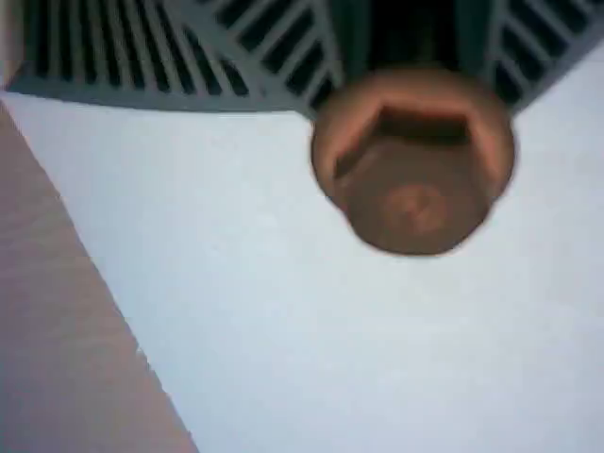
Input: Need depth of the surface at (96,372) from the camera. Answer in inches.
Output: 6.7 in
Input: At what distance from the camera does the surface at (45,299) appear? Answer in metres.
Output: 0.171 m
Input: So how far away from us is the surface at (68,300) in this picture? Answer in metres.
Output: 0.175 m
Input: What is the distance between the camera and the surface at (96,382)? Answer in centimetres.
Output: 17.0 cm
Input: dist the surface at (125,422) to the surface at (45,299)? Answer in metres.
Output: 0.058 m
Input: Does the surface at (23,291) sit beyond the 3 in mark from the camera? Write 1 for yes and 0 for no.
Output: 1
